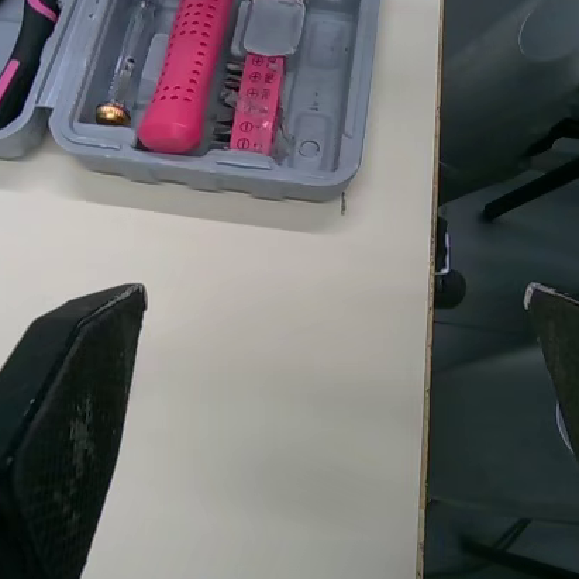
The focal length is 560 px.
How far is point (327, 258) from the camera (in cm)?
21.5
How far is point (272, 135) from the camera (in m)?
0.215
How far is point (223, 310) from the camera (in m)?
0.205
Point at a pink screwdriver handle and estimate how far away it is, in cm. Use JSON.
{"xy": [171, 127], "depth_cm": 20.6}
